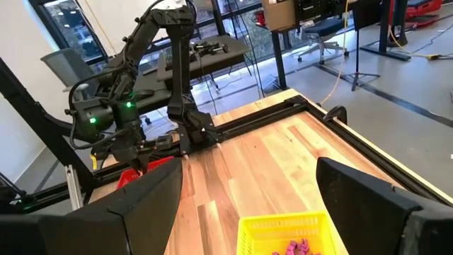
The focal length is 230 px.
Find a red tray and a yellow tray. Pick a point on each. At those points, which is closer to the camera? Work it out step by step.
Red tray: pixel (129, 173), depth ~ 64.2 cm
Yellow tray: pixel (266, 232), depth ~ 41.6 cm
Comparison: 41.6 < 64.2
Closer: yellow tray
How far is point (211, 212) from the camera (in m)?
0.519
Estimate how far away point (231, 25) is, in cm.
331.6
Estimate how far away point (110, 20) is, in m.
2.690
